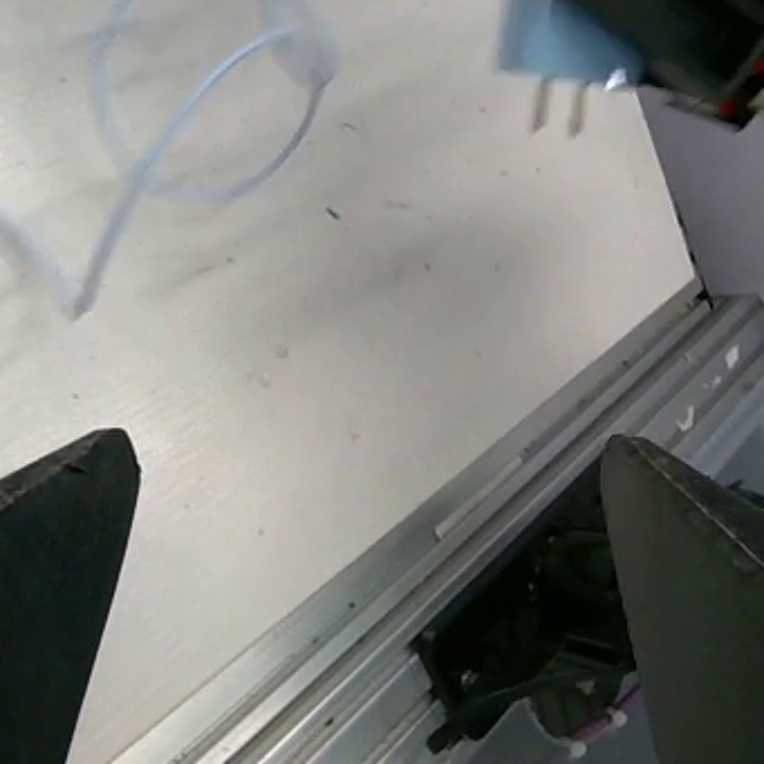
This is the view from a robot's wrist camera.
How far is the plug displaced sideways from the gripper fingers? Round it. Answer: 5 cm to the right, approximately.
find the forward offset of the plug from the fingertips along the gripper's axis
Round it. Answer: About 14 cm.
